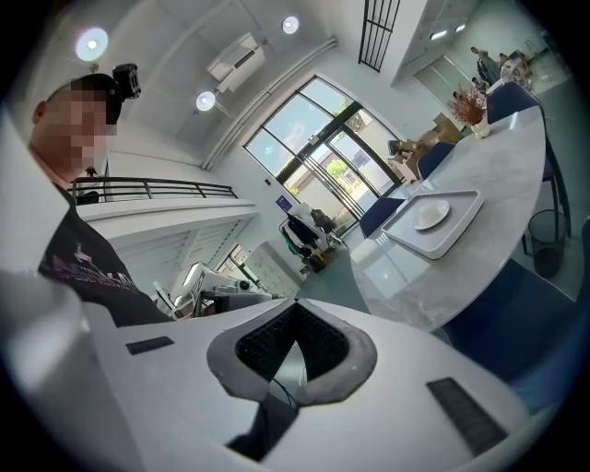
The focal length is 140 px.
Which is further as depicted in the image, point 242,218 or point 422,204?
point 242,218

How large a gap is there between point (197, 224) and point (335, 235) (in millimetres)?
3001

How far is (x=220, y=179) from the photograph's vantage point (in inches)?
161.30

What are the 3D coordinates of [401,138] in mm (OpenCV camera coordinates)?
(2885, -2528, 2845)

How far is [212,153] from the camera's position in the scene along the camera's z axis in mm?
3574

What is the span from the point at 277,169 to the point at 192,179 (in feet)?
7.730

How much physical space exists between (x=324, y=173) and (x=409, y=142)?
2383mm

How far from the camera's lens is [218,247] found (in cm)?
433.6

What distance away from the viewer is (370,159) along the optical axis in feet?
11.150

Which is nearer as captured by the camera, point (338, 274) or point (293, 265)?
point (338, 274)

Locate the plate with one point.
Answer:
[431,215]

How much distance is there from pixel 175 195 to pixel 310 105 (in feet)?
14.293

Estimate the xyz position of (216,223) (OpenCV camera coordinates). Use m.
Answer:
(-1.645, -0.152, 2.630)

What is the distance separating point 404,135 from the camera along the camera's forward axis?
269.3 cm

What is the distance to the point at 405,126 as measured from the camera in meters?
2.608

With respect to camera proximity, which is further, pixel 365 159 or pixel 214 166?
pixel 214 166

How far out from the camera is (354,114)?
125.01 inches

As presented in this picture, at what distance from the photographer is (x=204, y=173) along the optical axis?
3.591 metres
